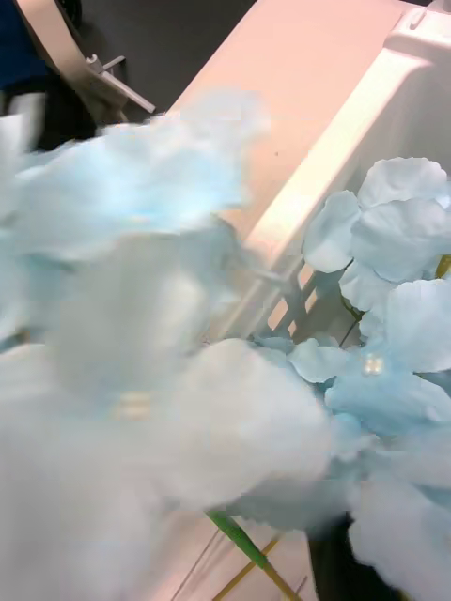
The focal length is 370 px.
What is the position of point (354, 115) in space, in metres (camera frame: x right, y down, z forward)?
(0.053, -0.076, 0.148)

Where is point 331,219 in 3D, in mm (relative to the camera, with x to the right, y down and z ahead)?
(43, -32, 146)

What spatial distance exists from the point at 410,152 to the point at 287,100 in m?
0.187

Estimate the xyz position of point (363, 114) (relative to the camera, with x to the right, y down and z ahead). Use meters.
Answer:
(0.056, -0.076, 0.148)

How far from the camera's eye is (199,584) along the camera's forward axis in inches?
8.78

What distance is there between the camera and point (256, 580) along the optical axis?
215mm

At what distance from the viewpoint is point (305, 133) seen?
0.328 meters

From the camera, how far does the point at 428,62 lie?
5.83 inches

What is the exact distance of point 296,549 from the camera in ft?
0.700

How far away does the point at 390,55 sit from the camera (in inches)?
5.97

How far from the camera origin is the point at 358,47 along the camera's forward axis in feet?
1.106

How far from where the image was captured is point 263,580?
214 mm

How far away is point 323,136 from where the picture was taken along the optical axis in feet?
0.487
